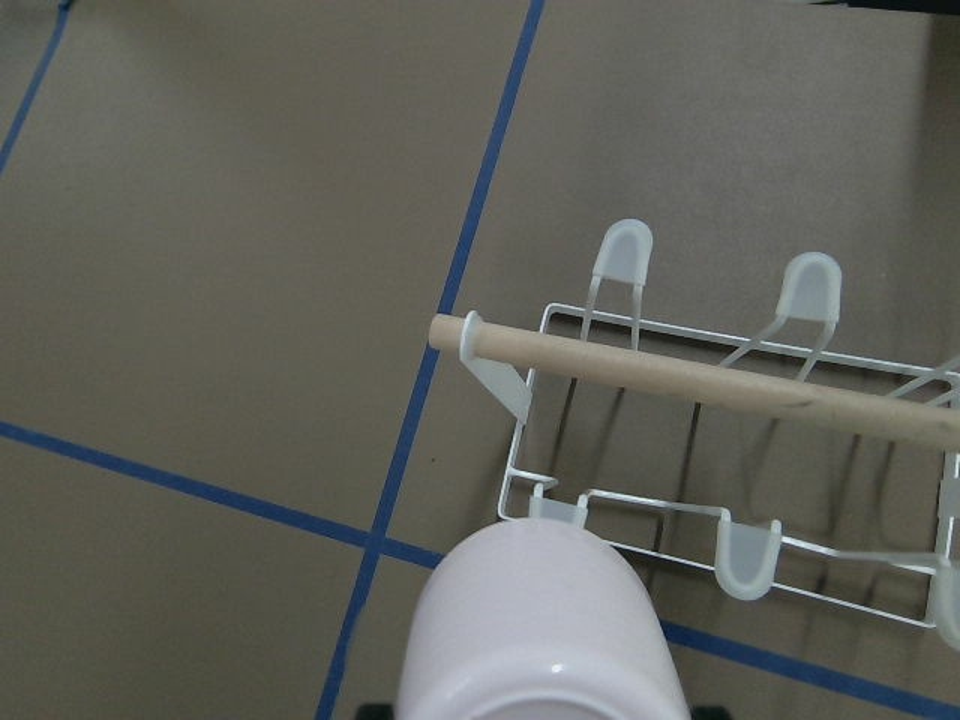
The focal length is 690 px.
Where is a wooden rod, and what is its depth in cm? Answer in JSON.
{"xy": [875, 416], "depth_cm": 21.9}
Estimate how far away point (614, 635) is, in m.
0.146
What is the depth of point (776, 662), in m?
0.360
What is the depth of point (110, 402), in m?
0.479
